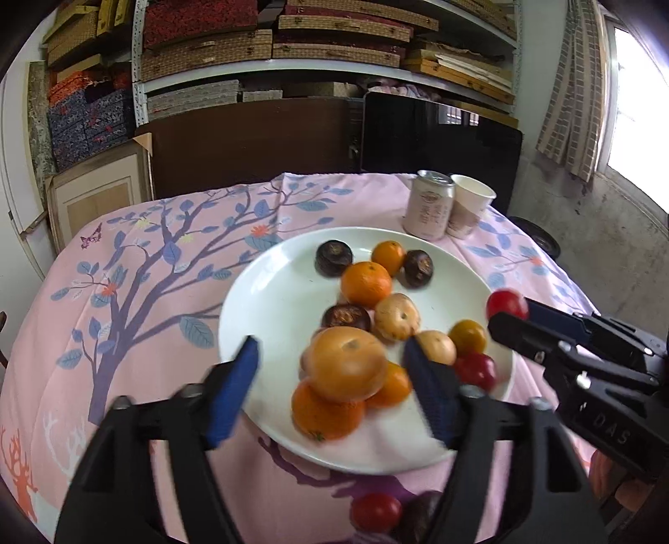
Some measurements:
1. how far away is the white plate located at (268, 301) from the camera in this shot
I need it in mm.
237 mm.
2. What's the z-distance of point (295, 380) from the camera in mm?
186 mm.
3. How far away does the tan round fruit located at (347, 363) sit from the point where this was shot in mm?
119 mm.
4. Tell me if point (283, 275) is nearer to the camera than 100 mm. (yes/no)
No.
5. Would you say point (349, 225) or point (524, 139) is farther from the camera?
Point (524, 139).
